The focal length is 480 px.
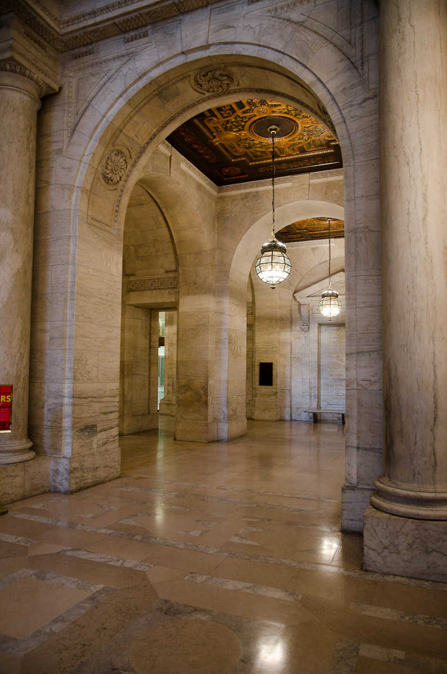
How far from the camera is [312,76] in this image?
17.1 ft

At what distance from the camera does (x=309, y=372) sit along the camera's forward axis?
16.6 m

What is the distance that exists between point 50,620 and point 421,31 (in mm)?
5180

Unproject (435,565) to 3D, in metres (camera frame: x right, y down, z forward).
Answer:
(1.57, 1.70, 3.53)

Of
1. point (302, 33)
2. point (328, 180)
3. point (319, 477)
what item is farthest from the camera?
point (328, 180)

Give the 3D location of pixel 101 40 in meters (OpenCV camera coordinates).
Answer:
(-1.65, -4.00, 6.41)

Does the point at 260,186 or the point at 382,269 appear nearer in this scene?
the point at 382,269

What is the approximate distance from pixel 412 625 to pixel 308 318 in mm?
14166

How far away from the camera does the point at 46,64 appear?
6.43 meters

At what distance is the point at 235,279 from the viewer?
448 inches

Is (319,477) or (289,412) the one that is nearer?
(319,477)

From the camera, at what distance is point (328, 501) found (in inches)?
222

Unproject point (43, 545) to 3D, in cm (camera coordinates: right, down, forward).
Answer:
(-158, 182, 416)

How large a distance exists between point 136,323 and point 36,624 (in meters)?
9.71

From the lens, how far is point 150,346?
41.7 ft

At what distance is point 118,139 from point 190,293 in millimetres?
4707

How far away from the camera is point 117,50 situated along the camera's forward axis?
6.33 m

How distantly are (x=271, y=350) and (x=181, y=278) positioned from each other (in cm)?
568

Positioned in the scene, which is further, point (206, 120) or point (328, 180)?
point (328, 180)

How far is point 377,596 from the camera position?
3240 mm

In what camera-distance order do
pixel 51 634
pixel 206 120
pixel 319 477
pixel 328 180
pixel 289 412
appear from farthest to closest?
pixel 289 412
pixel 328 180
pixel 206 120
pixel 319 477
pixel 51 634

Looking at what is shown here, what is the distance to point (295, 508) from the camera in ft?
17.6

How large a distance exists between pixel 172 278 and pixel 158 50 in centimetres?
575
